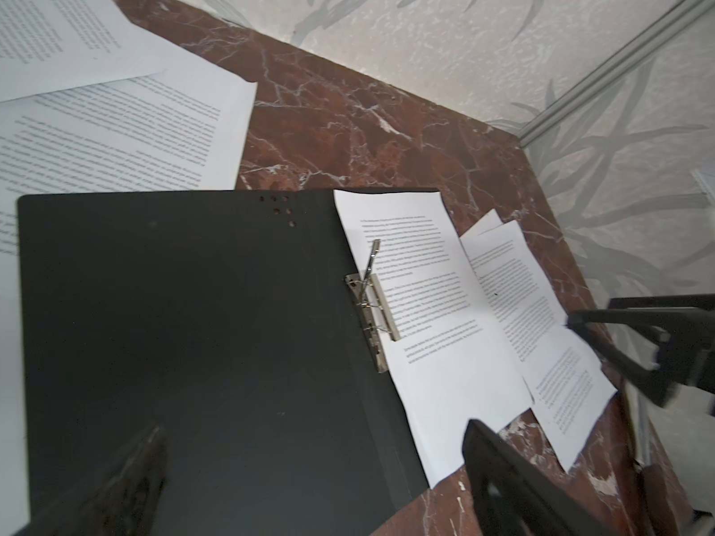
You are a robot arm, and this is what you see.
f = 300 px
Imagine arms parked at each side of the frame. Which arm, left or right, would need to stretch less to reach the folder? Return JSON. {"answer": "left"}
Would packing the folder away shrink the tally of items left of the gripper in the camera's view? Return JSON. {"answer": "yes"}
